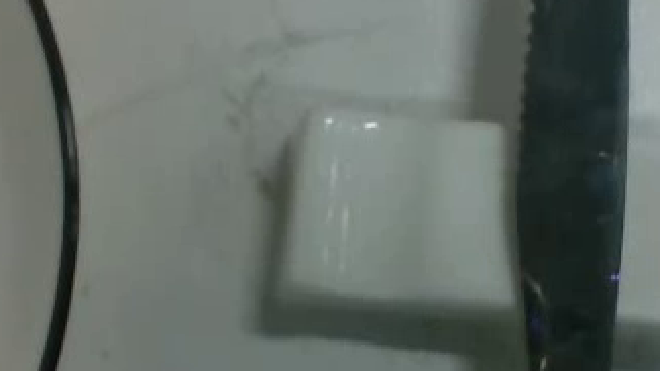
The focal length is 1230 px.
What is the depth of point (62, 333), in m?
0.193
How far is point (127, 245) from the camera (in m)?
0.207
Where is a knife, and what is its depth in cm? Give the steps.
Position in the image: (579, 33)
Edge pixels: (518, 248), (620, 253)
Span in the image = √((620 - 518)² + (253 - 248)²) = 102 px
Physical span ≈ 1.5 cm
Distance = focal length × physical span / span in the image = 1230 × 1.5 / 102 = 18.1 cm
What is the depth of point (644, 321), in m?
0.190
